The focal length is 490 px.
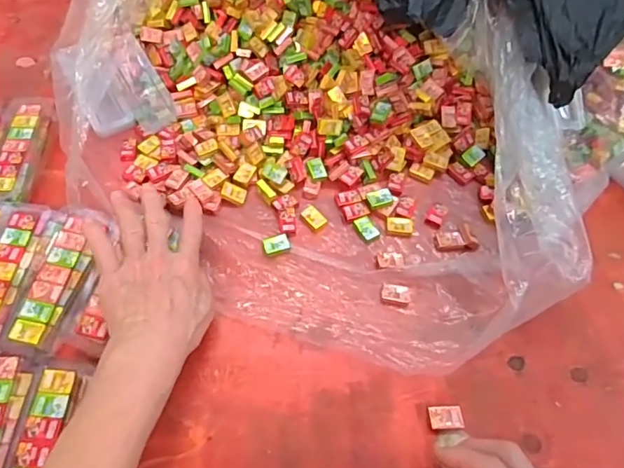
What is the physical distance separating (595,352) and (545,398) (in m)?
0.07

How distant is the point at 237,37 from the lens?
1.814 feet

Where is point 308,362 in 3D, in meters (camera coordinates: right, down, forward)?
(-0.005, 0.109, 0.435)

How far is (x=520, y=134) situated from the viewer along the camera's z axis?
463mm

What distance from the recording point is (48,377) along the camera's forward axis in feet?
1.24

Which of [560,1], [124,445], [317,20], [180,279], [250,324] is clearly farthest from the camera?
[317,20]

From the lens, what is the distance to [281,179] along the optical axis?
20.16 inches

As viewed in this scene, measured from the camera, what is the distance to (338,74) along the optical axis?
546 mm

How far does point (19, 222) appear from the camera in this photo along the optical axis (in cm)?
44.3

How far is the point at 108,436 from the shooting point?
31.3 centimetres

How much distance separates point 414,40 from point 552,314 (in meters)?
0.32

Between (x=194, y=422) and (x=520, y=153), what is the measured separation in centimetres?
37.2

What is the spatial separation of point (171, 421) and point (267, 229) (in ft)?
0.64

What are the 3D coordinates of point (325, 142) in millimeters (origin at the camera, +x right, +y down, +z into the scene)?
(13, -102, 532)

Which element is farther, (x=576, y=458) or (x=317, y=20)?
(x=317, y=20)

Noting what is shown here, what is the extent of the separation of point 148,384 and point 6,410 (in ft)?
0.40

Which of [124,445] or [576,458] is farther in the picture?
[576,458]

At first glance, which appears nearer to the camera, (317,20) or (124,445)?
(124,445)

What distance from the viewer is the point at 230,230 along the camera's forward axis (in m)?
0.49

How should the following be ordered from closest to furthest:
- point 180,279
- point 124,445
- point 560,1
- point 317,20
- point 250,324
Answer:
point 124,445 < point 180,279 < point 250,324 < point 560,1 < point 317,20

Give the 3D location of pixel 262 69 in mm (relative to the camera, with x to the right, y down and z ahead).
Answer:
(-58, -191, 548)

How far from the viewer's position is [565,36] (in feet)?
1.60

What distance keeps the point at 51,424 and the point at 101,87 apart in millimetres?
310
